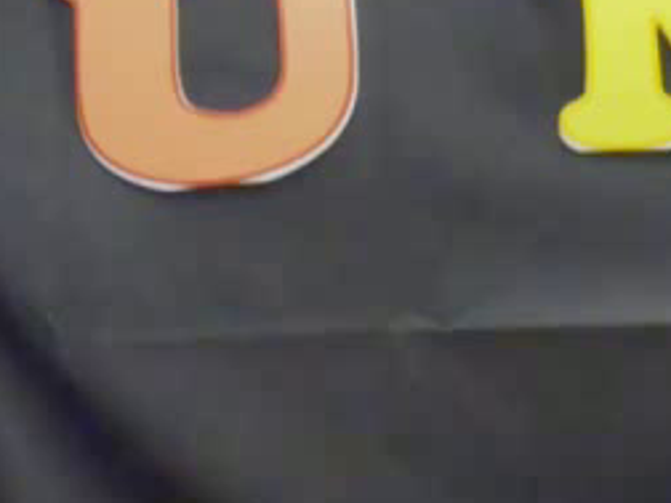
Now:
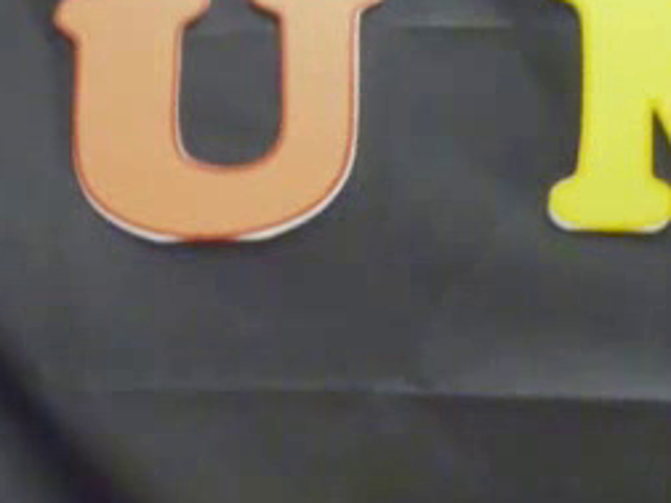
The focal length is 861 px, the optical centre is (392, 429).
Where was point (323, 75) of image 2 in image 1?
[320, 16]
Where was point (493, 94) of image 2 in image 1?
[493, 23]
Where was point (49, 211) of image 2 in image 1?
[55, 169]
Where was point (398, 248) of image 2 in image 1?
[408, 183]
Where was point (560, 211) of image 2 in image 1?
[571, 134]
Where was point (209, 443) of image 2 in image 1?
[228, 393]
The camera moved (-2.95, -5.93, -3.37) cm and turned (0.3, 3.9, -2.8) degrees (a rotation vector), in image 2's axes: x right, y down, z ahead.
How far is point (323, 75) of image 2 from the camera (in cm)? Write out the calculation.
Same point in image 1: (320, 16)
Lens distortion: too large to triangulate
Depth ≈ 73.1 cm
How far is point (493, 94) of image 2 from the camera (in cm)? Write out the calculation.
Same point in image 1: (493, 23)
Lens distortion: too large to triangulate
Depth ≈ 72.2 cm
